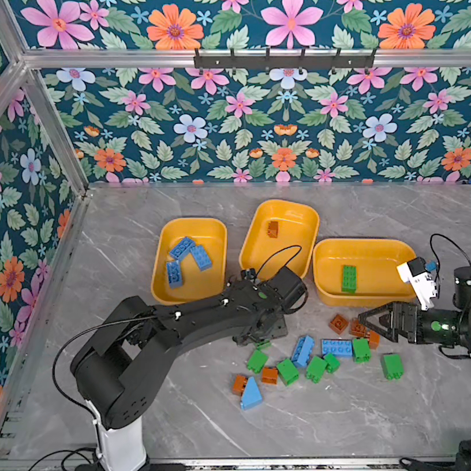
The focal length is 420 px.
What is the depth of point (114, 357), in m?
0.498
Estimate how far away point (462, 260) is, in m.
1.062
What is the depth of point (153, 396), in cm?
50.3
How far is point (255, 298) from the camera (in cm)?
67.5
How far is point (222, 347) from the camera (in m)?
0.919
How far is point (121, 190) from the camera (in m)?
1.219
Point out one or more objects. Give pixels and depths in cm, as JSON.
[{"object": "blue long lego brick", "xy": [187, 243], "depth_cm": 106.4}, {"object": "blue sloped lego brick", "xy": [251, 397], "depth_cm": 83.0}, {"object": "brown lego brick", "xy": [270, 374], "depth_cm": 87.5}, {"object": "green lego brick", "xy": [393, 366], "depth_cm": 89.1}, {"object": "blue flat lego brick", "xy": [341, 346], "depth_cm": 89.8}, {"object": "green lego small brick", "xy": [317, 366], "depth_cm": 86.5}]
